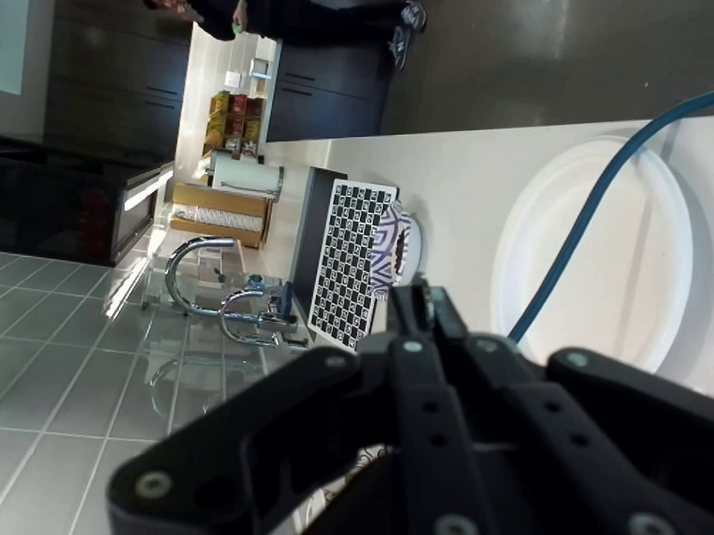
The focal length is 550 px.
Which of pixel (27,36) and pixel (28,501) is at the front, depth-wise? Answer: Pixel (28,501).
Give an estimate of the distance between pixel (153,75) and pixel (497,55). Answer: Roughly 2.7 metres.
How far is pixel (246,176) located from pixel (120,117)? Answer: Roughly 2.2 metres.
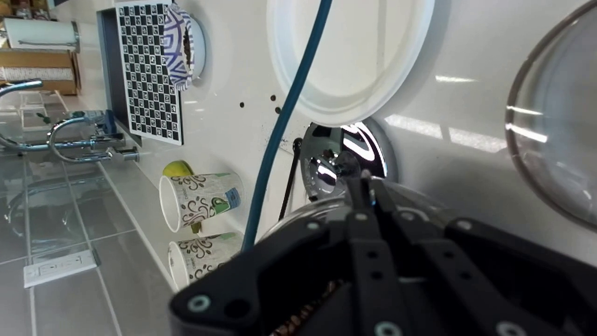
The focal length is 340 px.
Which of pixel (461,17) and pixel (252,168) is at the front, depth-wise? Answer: Pixel (461,17).
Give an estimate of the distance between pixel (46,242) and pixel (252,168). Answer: Roughly 0.5 metres.
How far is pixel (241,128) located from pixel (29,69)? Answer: Roughly 2.2 metres.
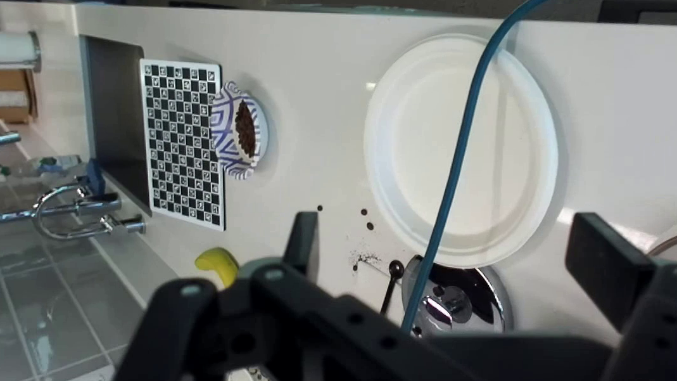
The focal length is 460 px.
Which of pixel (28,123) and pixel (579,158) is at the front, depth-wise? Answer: Pixel (579,158).
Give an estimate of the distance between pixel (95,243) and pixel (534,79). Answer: Roughly 1.2 metres.
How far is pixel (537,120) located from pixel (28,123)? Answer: Roughly 2.6 metres.
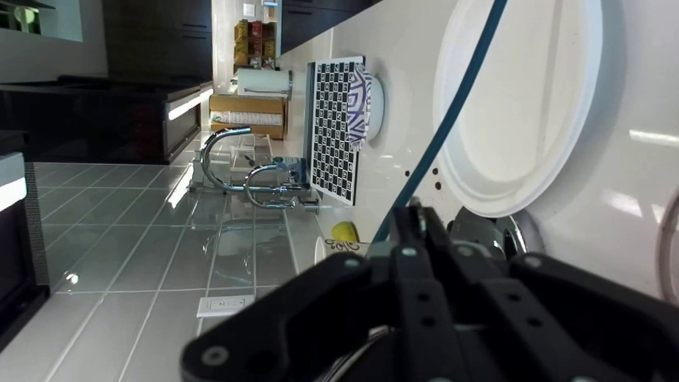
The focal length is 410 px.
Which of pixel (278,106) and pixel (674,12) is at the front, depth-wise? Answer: Pixel (674,12).
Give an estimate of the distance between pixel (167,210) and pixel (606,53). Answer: Roughly 1.4 metres.
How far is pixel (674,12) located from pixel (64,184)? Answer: Roughly 1.8 metres.
